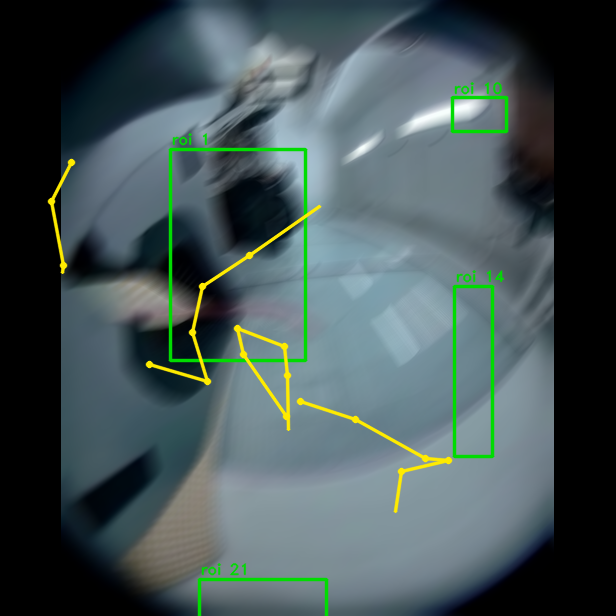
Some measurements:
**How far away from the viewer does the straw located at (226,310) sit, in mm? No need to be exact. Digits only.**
102

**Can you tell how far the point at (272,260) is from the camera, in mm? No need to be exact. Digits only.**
1355

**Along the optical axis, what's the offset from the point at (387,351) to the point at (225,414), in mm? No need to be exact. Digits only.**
-147

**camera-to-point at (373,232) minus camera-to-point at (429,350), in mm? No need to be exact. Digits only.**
1590

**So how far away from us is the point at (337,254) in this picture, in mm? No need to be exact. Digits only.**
1380

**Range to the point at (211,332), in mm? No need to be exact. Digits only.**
81

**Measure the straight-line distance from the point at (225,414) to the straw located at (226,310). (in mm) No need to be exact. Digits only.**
496

